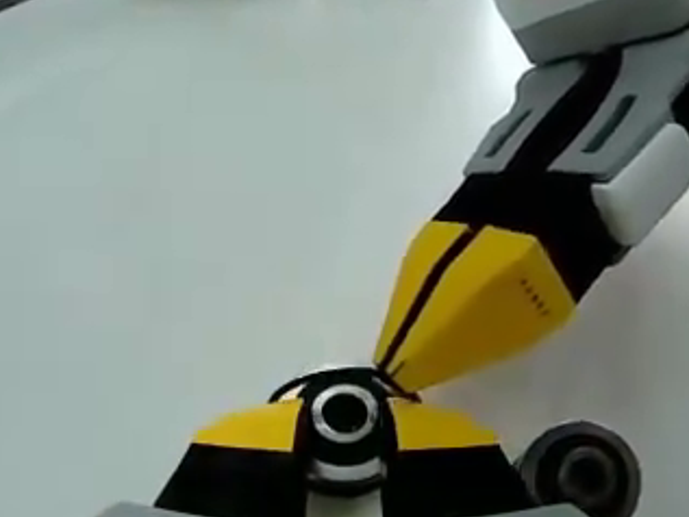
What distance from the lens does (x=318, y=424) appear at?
0.128 m

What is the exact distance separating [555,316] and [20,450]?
18.5cm

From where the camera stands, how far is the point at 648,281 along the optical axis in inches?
7.53

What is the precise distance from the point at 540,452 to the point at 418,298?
6.2 cm

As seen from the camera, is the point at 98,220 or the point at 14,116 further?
the point at 14,116

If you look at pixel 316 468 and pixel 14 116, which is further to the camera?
pixel 14 116

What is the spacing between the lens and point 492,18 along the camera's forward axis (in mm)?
498

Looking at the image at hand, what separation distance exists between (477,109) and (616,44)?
19.2 centimetres

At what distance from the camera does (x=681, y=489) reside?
4.66 inches

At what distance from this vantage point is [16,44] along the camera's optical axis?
48.5 cm

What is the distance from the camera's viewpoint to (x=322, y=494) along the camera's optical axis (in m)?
0.131

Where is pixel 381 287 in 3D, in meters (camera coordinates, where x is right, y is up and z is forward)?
(0.015, -0.012, 0.193)

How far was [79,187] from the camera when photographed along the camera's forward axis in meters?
0.241

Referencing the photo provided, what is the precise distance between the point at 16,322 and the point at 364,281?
0.162m

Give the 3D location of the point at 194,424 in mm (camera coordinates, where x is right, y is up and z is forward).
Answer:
(-52, -59, 148)

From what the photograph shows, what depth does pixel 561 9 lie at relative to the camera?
125 mm

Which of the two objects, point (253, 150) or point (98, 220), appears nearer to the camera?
point (98, 220)

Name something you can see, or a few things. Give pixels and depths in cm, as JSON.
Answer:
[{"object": "small silver metal wheel", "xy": [346, 418], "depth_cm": 13.5}]
